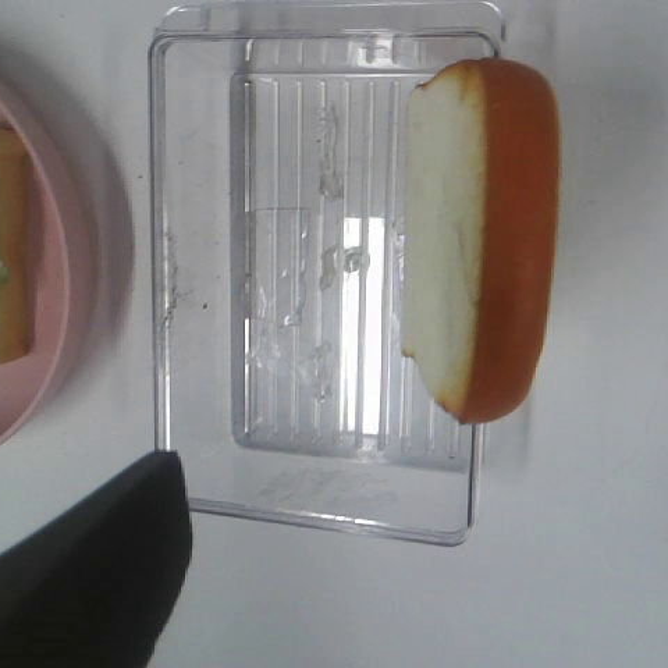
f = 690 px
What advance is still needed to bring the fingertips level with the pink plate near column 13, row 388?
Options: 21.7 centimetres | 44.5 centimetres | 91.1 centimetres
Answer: 21.7 centimetres
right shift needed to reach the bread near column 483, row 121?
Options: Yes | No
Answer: Yes
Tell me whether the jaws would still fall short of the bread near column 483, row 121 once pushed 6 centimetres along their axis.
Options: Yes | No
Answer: Yes
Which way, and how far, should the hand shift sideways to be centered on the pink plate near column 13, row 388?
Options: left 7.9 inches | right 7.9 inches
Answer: left 7.9 inches
